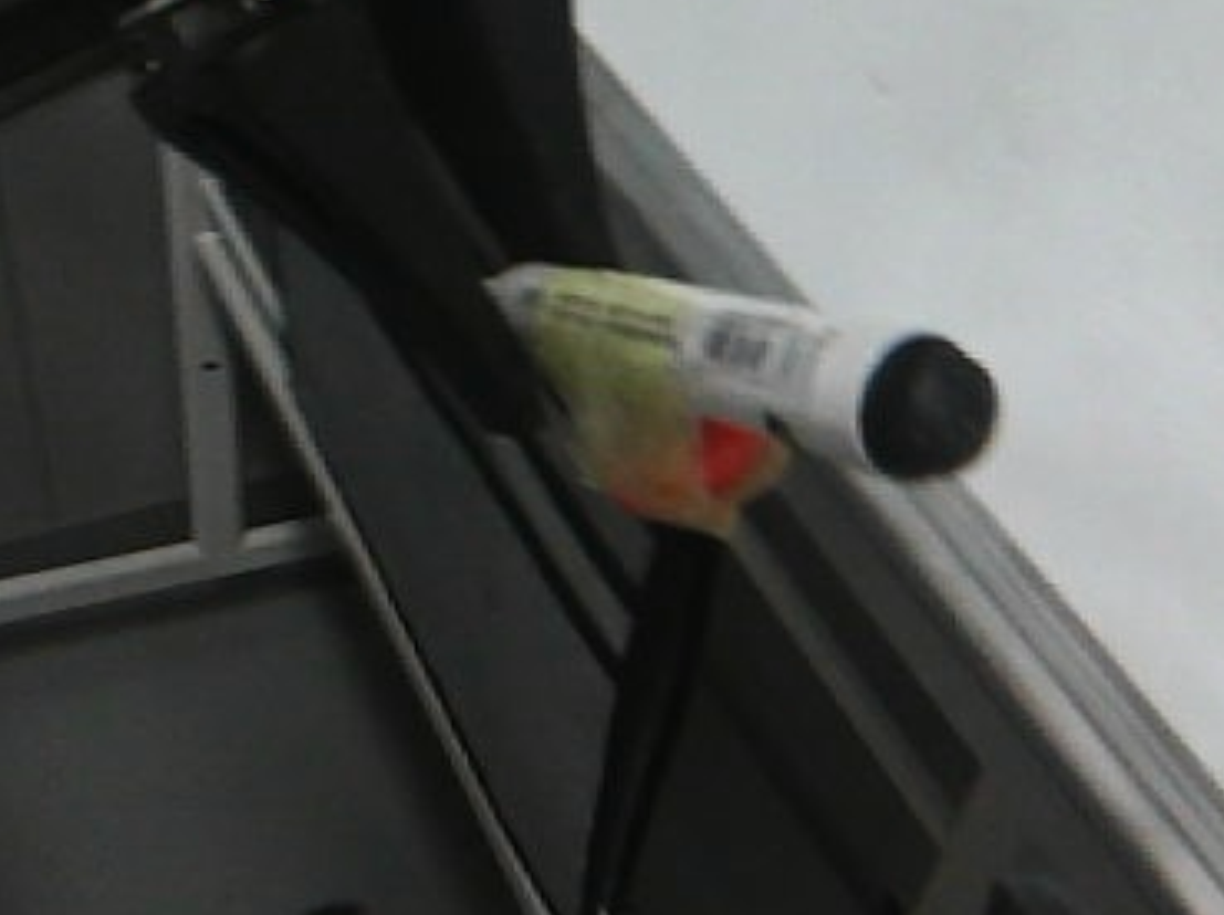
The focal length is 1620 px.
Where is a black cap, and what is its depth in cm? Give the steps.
Position in the image: (930, 406)
Edge pixels: (928, 336), (928, 475)
Size in pixels = 475 − 336 = 139 px
Actual size ≈ 1.6 cm
Depth = focal length × actual size / size in pixels = 1620 × 1.6 / 139 = 18.6 cm
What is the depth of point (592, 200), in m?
0.244
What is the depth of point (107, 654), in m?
1.319
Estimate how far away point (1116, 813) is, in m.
0.287
